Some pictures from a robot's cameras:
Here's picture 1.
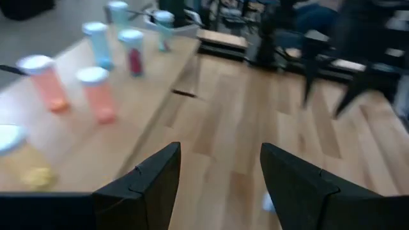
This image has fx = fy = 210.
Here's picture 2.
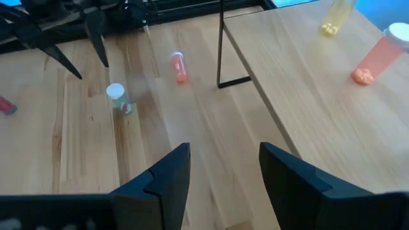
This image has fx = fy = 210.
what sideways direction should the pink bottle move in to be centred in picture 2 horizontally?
left
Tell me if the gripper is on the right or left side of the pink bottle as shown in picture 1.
right
